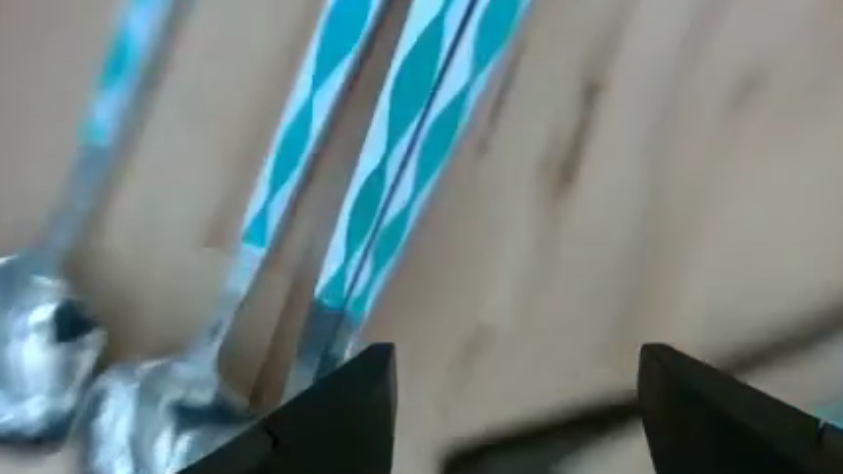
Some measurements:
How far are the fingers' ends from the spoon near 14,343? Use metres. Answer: Around 0.111 m to the spoon near 14,343.
